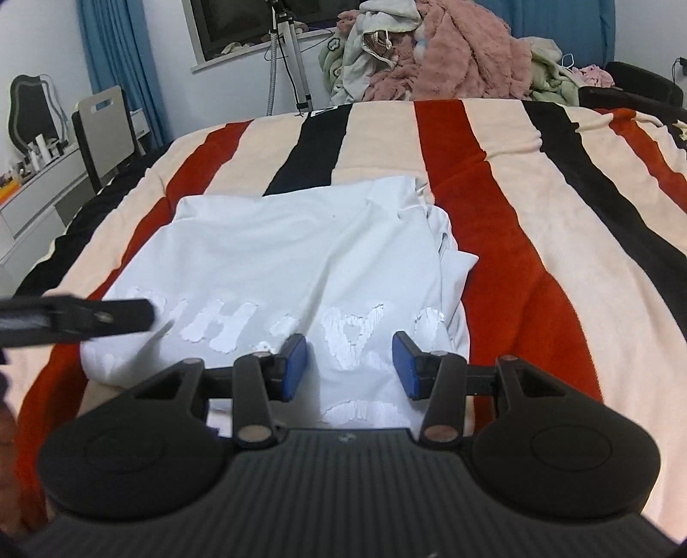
Query: What is the distance between the chair at pixel (105, 129) and the tripod at pixel (296, 65), measured point to point in centimetres?
Result: 87.2
Query: Say how much deeper the tripod at pixel (296, 65) sits than pixel (529, 323). (in centimetres)
Result: 97.3
Query: So how far is the pink fluffy garment at pixel (455, 47) from pixel (573, 80) in centimetres?
Result: 53.3
